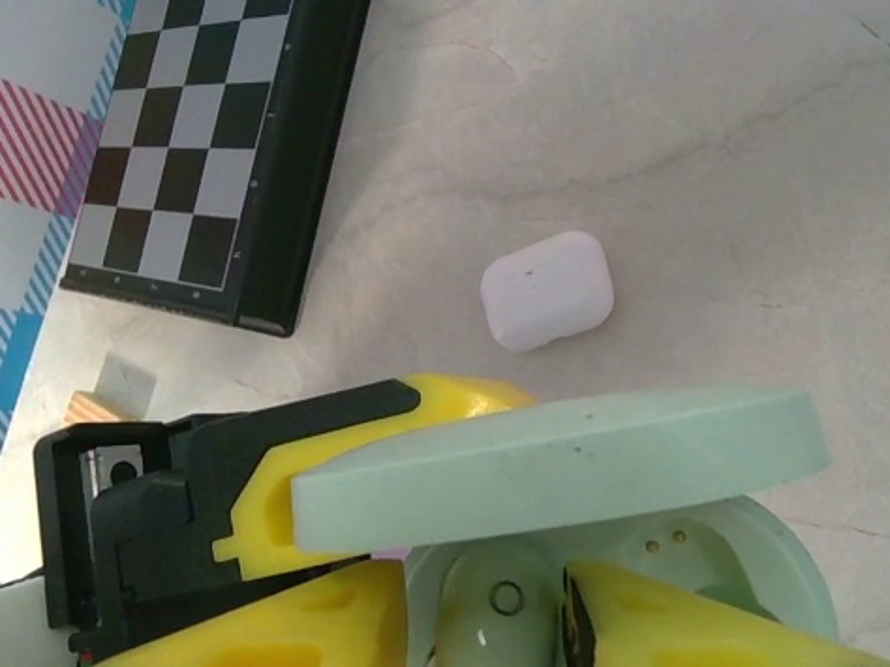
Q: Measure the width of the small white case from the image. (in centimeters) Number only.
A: 5.9
